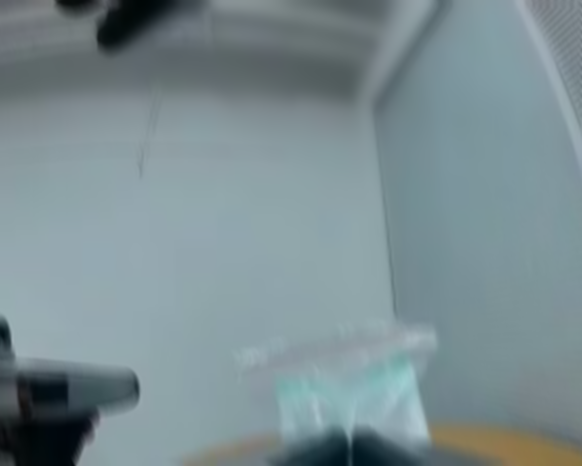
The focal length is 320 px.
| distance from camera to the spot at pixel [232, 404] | 1.55 m. |
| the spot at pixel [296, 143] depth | 2.11 m. |
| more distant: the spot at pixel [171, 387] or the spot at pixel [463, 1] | The spot at pixel [171, 387]. |
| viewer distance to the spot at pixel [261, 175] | 2.01 m. |
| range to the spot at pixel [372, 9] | 1.99 m. |
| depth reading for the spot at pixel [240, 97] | 2.20 m. |
